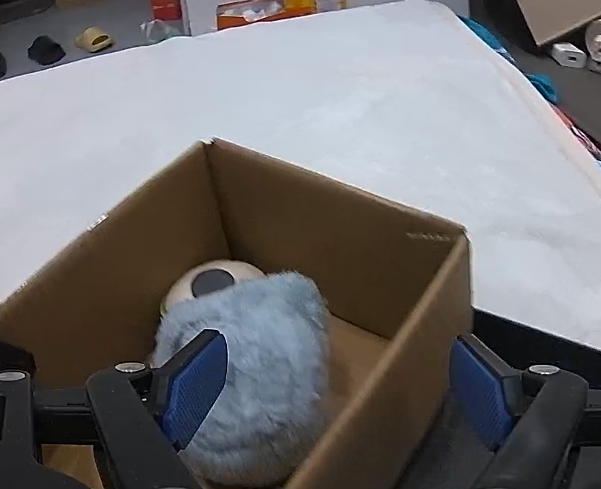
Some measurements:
Looking at this photo, is the spot at pixel (90, 50) or the spot at pixel (33, 161) farther from where the picture was taken?
[A] the spot at pixel (33, 161)
[B] the spot at pixel (90, 50)

[B] the spot at pixel (90, 50)

How far back from the lens is the spot at pixel (4, 133)?
[A] 1415 millimeters
[B] 2229 millimeters
[C] 570 millimeters
[D] 898 millimeters

[C] 570 millimeters

Can you estimate how far the spot at pixel (194, 18) is from the spot at pixel (4, 133)?
[A] 746 millimeters
[B] 1111 millimeters
[C] 2465 millimeters
[D] 1655 millimeters

[B] 1111 millimeters

Could you tell me how far apart the spot at pixel (90, 50) and the spot at pixel (592, 287) really are?
[A] 2049 millimeters
[B] 1051 millimeters

[A] 2049 millimeters

Would you say the spot at pixel (194, 18) sits under 2400 millimeters away from the camera?
[A] Yes
[B] No

[A] Yes

Distance of the spot at pixel (127, 42) from the lens?
[A] 3045 millimeters
[B] 1945 millimeters
[C] 1242 millimeters
[D] 4767 millimeters

[B] 1945 millimeters

Judging by depth only, is the spot at pixel (476, 30) nearer to the viewer than the spot at pixel (592, 287)?
[A] Yes
[B] No

[B] No

